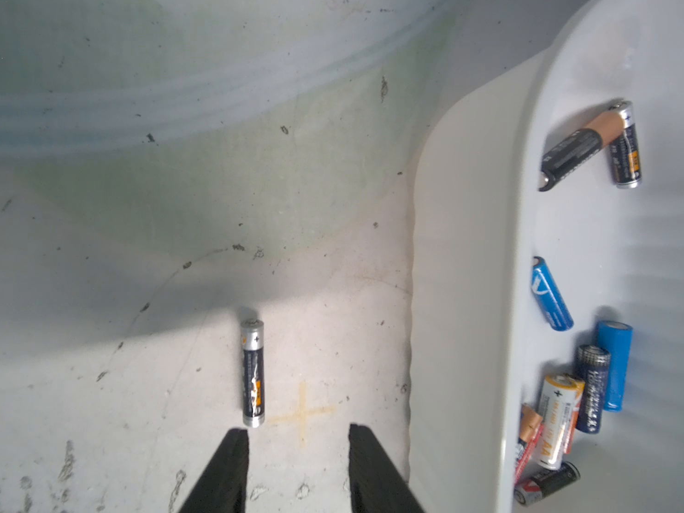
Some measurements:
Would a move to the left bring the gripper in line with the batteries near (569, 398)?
nope
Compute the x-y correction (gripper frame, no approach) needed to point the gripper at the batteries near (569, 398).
14.8 centimeters to the right / 5.5 centimeters down.
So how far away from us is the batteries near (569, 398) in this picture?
Roughly 16.9 centimeters.
